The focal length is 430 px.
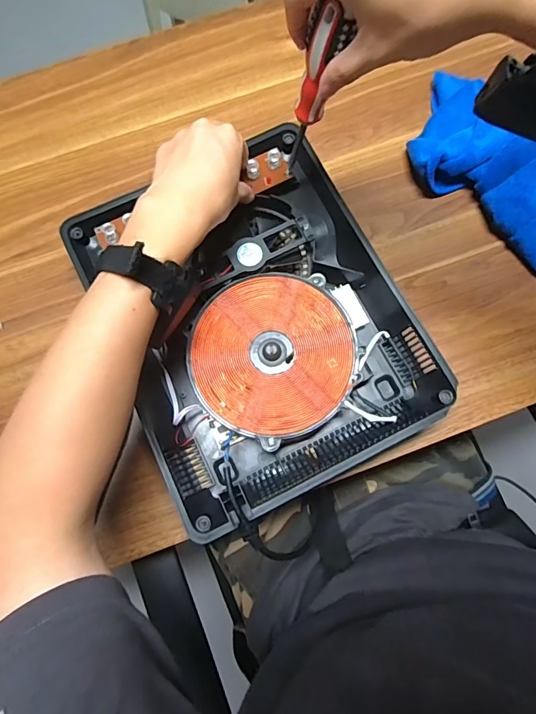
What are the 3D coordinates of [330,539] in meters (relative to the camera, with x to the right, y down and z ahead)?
(0.074, 0.216, 0.510)

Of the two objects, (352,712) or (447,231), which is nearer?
(352,712)

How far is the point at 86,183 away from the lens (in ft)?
1.67

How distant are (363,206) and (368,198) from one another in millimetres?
13

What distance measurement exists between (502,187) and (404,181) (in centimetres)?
10.4

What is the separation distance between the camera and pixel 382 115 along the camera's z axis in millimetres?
525

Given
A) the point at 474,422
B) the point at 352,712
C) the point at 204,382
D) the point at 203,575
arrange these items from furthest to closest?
the point at 203,575 > the point at 474,422 > the point at 204,382 > the point at 352,712

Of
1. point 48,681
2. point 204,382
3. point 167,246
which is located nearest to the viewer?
point 48,681

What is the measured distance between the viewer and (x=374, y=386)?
17.07 inches

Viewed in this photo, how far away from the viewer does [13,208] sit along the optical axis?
1.647 feet

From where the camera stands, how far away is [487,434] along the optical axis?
79.3 cm

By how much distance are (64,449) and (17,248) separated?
1.128 ft

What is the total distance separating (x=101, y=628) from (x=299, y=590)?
0.33 metres

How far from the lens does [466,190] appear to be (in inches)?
19.42

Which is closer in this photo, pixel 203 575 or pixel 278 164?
pixel 278 164

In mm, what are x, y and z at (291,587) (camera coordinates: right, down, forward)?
(28, 275, 515)

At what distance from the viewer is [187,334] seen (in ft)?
1.36

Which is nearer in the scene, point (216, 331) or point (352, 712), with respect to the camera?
point (352, 712)

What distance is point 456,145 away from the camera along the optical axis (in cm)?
47.0

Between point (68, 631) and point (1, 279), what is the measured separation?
395mm

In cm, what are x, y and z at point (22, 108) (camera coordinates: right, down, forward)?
(-30.2, -30.5, 53.1)

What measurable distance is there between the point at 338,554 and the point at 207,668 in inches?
7.46

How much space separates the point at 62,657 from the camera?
0.22 m
